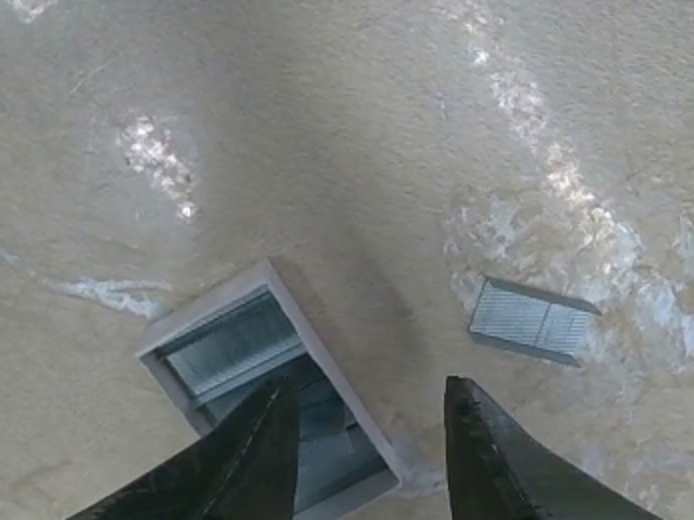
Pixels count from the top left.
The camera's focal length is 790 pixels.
From where the picture was taken, the surface at <393, 385> is about seventeen centimetres away.
The direct distance between the surface at <335, 385> and the surface at <311, 131> works out to five centimetres.
Measured from the camera, the surface at <489, 223> is sixteen centimetres away.
distance from the surface at <329, 49> to the surface at <263, 131> is roughly two centimetres
The surface at <329, 49> has a depth from the camera of fifteen centimetres.
The depth of the surface at <335, 385> is sixteen centimetres.
The real-world distance between the surface at <489, 223> and the surface at <393, 385> is approximately four centimetres.
